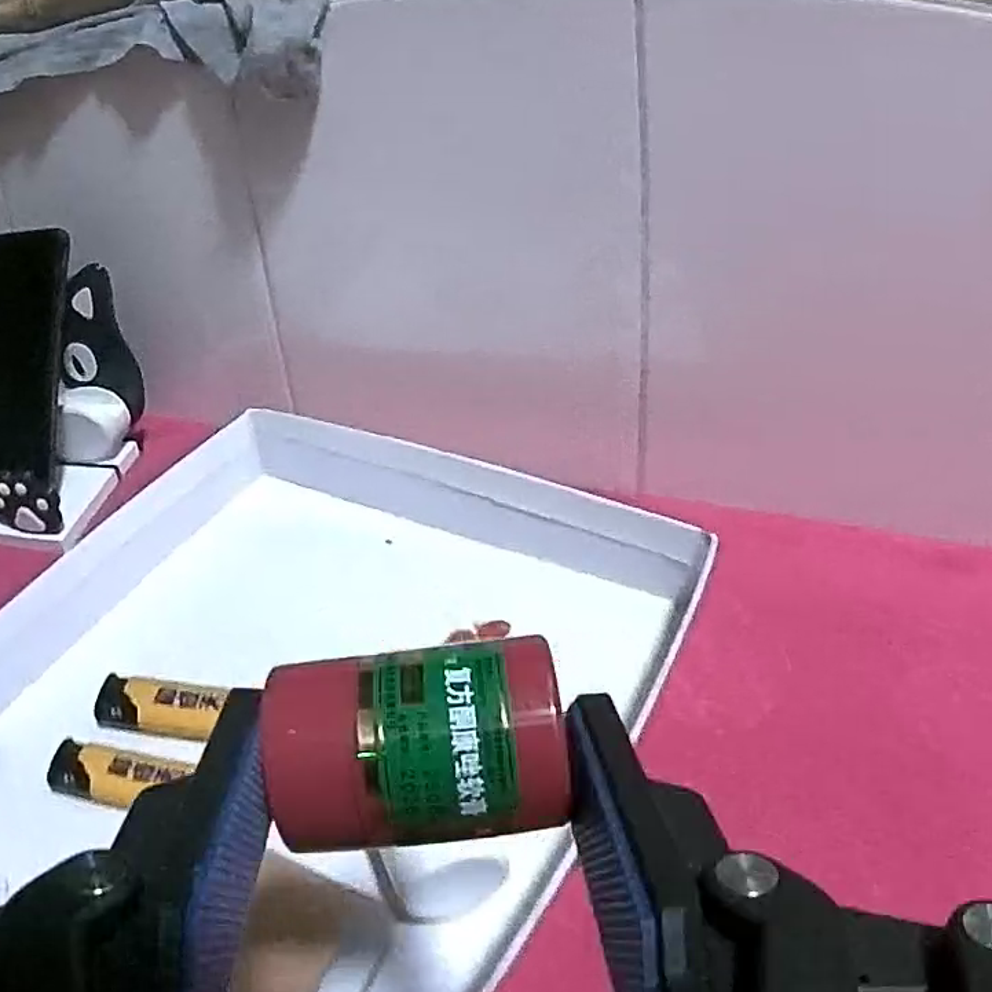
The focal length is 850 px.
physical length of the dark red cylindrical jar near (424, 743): 0.04 metres
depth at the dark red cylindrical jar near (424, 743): 0.10 metres
